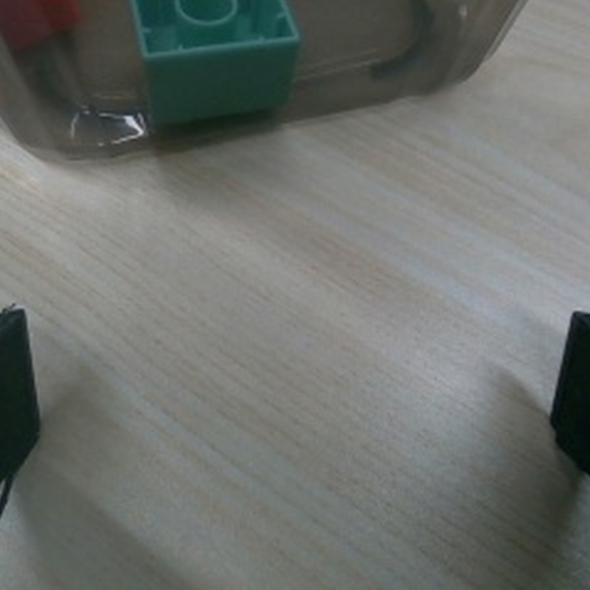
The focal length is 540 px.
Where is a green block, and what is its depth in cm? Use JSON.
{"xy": [218, 43], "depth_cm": 10.9}
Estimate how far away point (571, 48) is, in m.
0.142
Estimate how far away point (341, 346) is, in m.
0.104
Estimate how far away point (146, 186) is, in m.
0.121
